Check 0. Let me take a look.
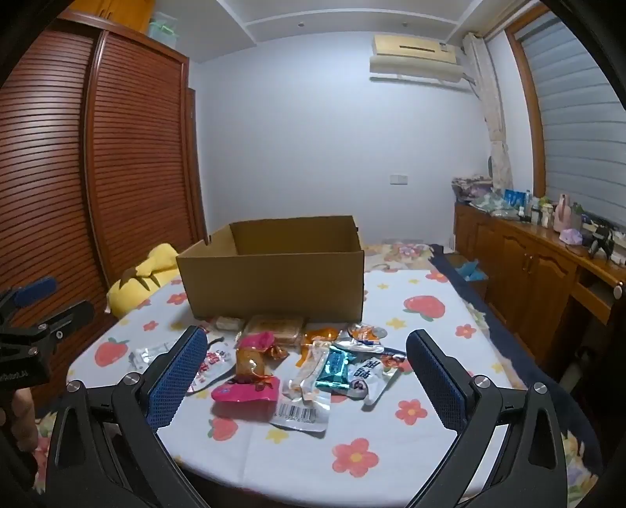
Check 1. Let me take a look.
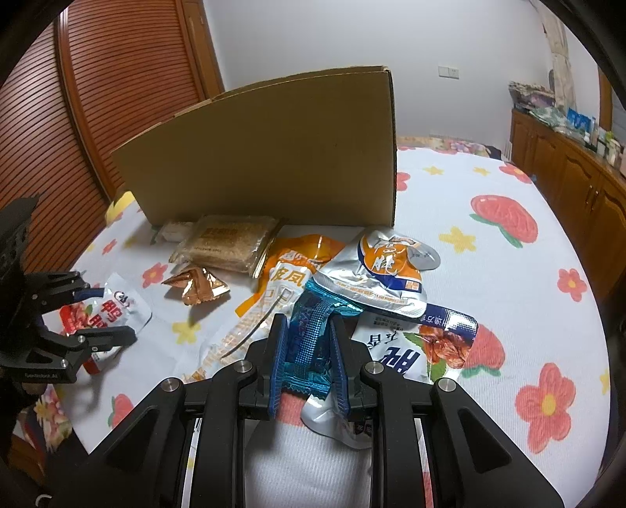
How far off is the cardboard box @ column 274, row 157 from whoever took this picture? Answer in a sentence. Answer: The depth is 0.16 m.
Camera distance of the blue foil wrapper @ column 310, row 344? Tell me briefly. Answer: Roughly 0.11 m from the viewpoint.
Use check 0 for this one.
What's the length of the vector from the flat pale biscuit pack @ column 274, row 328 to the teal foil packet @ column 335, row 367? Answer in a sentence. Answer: I'd say 0.12 m.
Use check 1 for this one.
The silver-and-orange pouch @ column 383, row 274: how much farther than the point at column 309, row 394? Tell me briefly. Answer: 0.03 m farther.
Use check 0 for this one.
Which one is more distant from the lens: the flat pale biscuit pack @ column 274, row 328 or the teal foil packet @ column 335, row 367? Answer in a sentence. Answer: The flat pale biscuit pack is farther.
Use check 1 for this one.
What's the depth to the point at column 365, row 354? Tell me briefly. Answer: Looks like 0.09 m.
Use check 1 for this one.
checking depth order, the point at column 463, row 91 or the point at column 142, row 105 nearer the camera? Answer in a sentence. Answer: It looks like the point at column 142, row 105 is nearer.
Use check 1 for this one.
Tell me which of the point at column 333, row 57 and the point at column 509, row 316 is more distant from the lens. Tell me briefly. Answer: Looks like the point at column 333, row 57.
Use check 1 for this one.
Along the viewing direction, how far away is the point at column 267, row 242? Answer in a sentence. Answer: It's roughly 0.18 m from the lens.
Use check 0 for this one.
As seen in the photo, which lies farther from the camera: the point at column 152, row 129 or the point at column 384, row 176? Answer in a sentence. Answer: My answer is the point at column 384, row 176.
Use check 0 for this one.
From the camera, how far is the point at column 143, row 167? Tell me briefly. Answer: Maybe 0.89 m.
